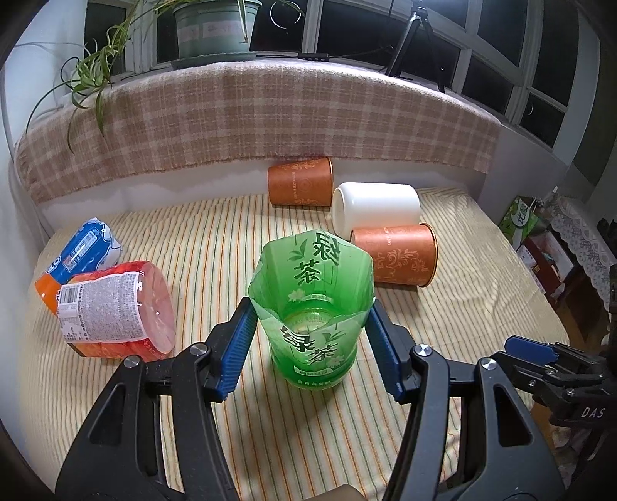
I'd like the distance from the camera to point (x=280, y=175). Give it in centimetres. Just the number. Answer: 30.2
I'd like the distance from the camera to point (x=409, y=85). Give it in centimetres. Just the number. Answer: 27.6
I'd like the distance from the camera to point (x=267, y=267). Give it in centimetres. Just the number. Answer: 12.7
